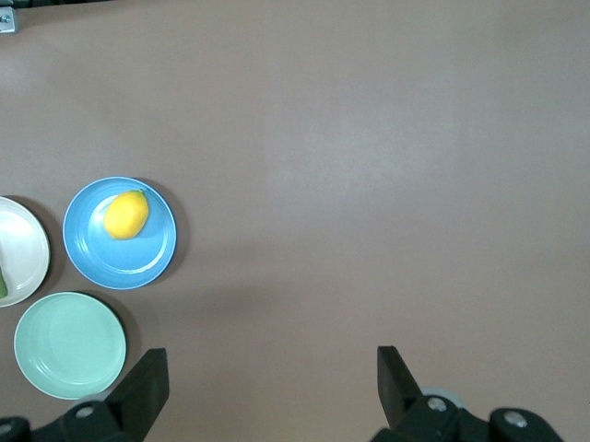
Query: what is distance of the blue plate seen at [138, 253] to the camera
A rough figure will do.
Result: Somewhere near 636mm.
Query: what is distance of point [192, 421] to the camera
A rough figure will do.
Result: Somewhere near 670mm.
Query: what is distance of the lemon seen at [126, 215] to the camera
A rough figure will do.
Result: Somewhere near 574mm.
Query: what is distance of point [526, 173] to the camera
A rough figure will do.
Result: Somewhere near 631mm.
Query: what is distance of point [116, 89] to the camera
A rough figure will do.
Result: Somewhere near 630mm.
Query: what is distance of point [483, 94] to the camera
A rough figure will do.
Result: Somewhere near 623mm.
